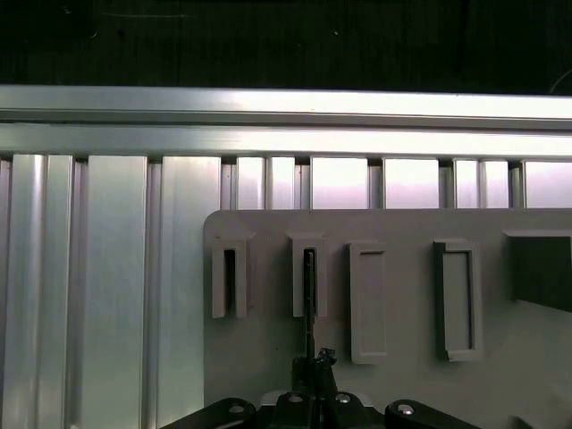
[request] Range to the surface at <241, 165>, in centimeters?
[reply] It's about 18.9 cm away.
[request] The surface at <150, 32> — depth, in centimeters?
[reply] It's roughly 98.5 cm from the lens.
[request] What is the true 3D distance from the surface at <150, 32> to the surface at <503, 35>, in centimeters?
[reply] Close to 102.6 cm.
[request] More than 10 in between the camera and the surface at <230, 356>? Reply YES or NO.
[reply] NO
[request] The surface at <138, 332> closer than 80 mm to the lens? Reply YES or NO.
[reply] NO
